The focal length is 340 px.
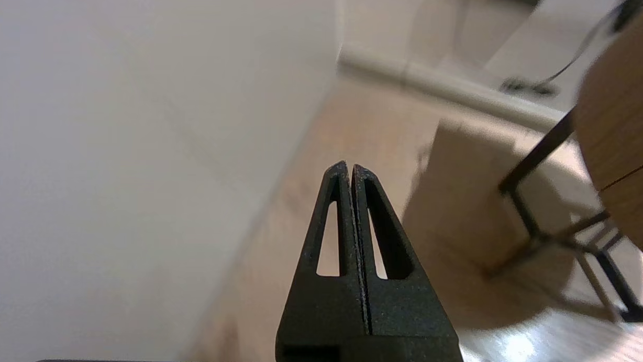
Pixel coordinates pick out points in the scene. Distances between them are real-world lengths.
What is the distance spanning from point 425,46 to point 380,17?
0.150m

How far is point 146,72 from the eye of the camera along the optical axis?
0.397 m

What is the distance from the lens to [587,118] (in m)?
0.390

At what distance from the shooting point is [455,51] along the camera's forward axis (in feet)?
3.038

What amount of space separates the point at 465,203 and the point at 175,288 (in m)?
0.752

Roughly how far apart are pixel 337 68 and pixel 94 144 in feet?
2.984

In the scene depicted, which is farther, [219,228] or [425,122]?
[425,122]

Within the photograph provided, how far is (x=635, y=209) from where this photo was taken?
0.338 m

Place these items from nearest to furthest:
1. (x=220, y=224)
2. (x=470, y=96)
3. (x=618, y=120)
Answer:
(x=618, y=120) < (x=220, y=224) < (x=470, y=96)

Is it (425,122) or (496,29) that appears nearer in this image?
(496,29)

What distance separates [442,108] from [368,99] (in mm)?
239

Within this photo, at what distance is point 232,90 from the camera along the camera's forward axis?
588mm

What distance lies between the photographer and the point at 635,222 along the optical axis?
344 millimetres

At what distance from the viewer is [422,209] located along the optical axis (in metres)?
0.940

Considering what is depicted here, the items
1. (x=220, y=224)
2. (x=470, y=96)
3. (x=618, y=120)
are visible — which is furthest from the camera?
(x=470, y=96)

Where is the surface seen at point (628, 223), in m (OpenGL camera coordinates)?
(0.321, -0.044, -0.353)

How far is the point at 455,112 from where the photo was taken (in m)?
1.079

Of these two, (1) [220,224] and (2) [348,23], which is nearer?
(1) [220,224]

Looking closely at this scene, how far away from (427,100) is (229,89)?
73.7 centimetres

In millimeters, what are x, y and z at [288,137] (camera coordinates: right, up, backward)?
(-92, 119, -942)

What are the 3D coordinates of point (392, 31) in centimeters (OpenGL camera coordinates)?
(20.1, 42.3, -97.0)

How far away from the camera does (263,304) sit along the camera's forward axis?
85.6 cm

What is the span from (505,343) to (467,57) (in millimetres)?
721
